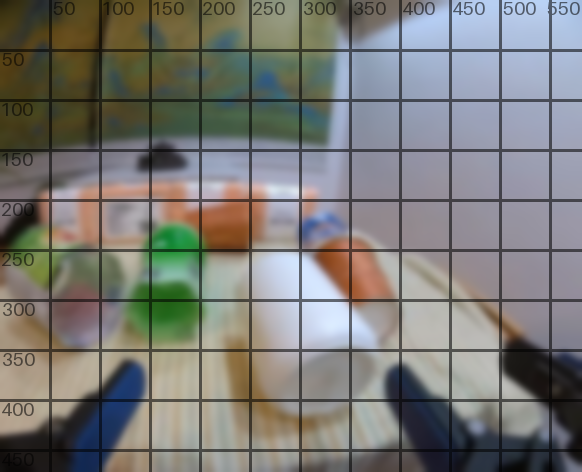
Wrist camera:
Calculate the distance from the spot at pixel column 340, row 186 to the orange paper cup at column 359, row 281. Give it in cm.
177.2 cm
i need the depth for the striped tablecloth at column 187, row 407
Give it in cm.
14.9 cm
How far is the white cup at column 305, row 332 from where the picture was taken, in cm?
14.3 cm
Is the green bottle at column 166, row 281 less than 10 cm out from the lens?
No
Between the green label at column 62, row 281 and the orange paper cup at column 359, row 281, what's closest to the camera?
The green label
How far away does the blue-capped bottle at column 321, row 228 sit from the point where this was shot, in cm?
34.6 cm
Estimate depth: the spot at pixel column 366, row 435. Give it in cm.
14.5 cm
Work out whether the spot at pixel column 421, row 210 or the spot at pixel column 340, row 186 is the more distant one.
The spot at pixel column 340, row 186
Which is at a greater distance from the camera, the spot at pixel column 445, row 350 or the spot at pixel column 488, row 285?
The spot at pixel column 488, row 285
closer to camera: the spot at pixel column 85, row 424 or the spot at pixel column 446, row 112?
The spot at pixel column 85, row 424
